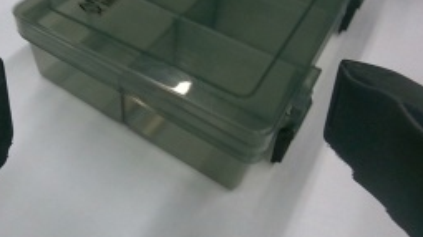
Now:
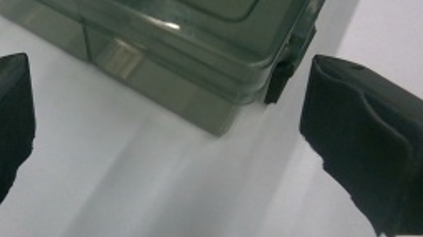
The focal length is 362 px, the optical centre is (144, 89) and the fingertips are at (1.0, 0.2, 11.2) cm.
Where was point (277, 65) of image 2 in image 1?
[280, 131]
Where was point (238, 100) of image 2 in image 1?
[247, 159]
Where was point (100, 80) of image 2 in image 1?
[130, 137]
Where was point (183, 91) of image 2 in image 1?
[201, 150]
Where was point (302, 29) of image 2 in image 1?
[299, 103]
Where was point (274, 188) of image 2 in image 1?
[280, 236]
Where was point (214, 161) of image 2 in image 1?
[227, 211]
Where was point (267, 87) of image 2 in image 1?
[272, 148]
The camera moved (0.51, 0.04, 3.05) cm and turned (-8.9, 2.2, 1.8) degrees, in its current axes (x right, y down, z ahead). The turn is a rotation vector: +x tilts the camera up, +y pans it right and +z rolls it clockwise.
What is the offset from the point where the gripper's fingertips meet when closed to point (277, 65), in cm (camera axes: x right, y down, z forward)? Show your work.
Match in image 1: (280, 131)
Lens distortion: small
With the camera's turn undone = (280, 131) rotated by (8.9, -2.2, -1.8) degrees = (264, 70)
Parallax in x = 264 - 277 = -13 px
Pixels from centre = 264 - 144 = 120 px
Depth = (focal length · move right - pixels from centre · move ahead) / parallax = (362 · 0.51 - 120 · 3.05) / (-13) = (184.62 - 366) / (-13) = -181.38 / (-13) = 14.0 cm
Right of the camera = (x - centre x) · depth / focal length = (277 - 144) · 14.0 / 362 = 5.1 cm
Down from the camera = (y - centre y) · depth / focal length = (65 - 89) · 14.0 / 362 = -0.9 cm
Offset = (right, down, depth) - fingertips = (5.1, -0.9, 14.0) - (1.0, 0.2, 11.2) = (4.1, -1.1, 2.8) cm
Between the fingers? no
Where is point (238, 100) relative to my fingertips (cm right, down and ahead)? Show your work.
Match in image 1: (247, 159)
Lens distortion: small
With the camera's turn undone = (247, 159) rotated by (8.9, -2.2, -1.8) degrees = (232, 99)
Parallax in x = 232 - 238 = -6 px, too small to triangulate
Estimated depth ≈ 11.1 cm
Right of the camera = (x - centre x) · depth / focal length = (238 - 144) · 11.1 / 362 = 2.9 cm
Down from the camera = (y - centre y) · depth / focal length = (100 - 89) · 11.1 / 362 = 0.3 cm
Offset = (right, down, depth) - fingertips = (2.9, 0.3, 11.1) - (1.0, 0.2, 11.2) = (1.9, 0.1, -0.1) cm
Between the fingers? yes
